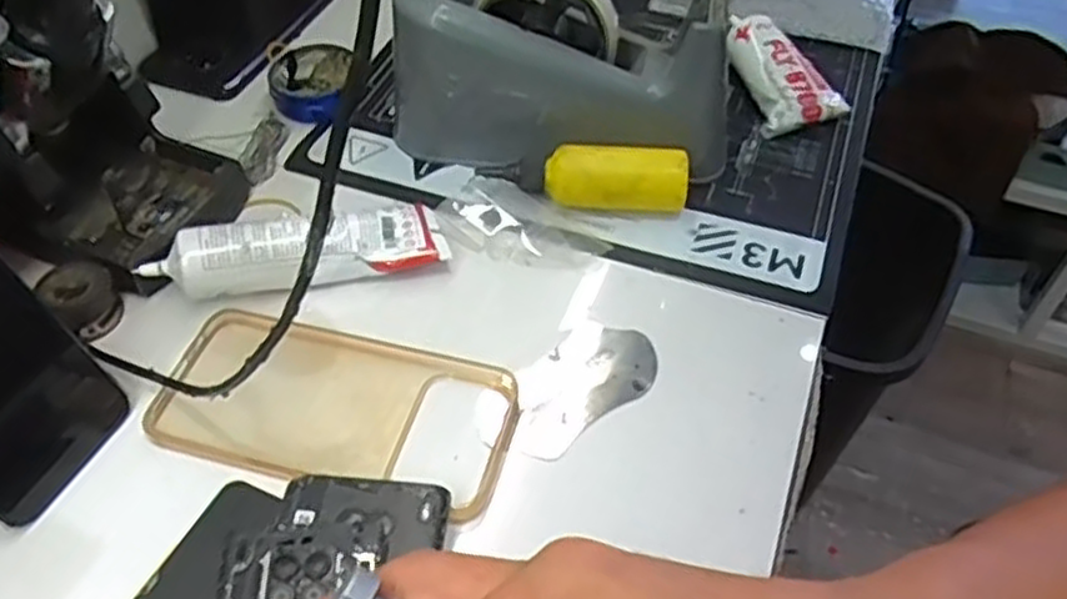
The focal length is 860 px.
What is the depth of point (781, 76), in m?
0.569
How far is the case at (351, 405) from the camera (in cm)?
42.4
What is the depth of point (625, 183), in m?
0.490
